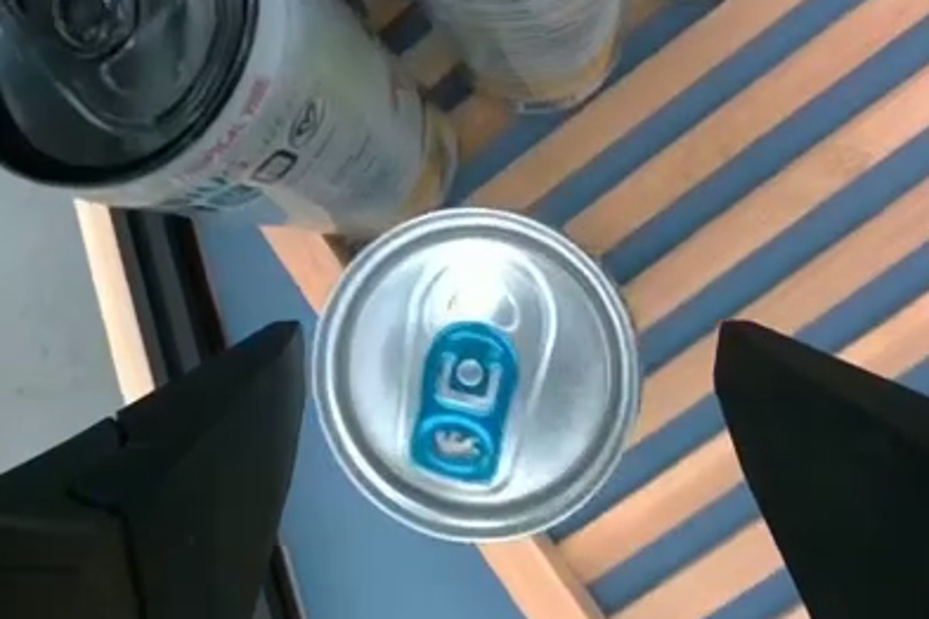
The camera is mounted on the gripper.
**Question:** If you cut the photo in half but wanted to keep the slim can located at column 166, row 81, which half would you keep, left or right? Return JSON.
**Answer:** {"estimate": "left"}

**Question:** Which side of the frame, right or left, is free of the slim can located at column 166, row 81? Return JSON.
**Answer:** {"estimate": "right"}

